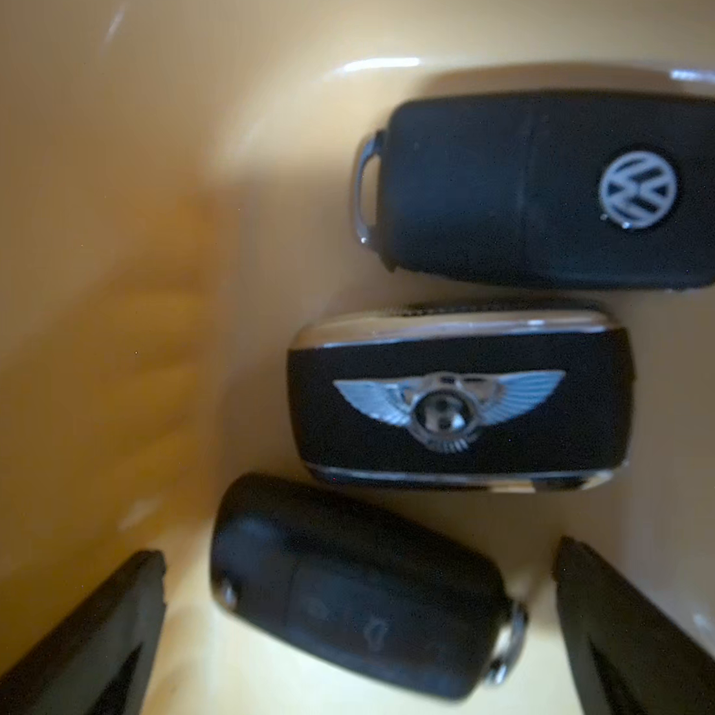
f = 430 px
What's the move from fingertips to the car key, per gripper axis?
right: 0.0 in / down: 0.0 in / back: 0.2 in
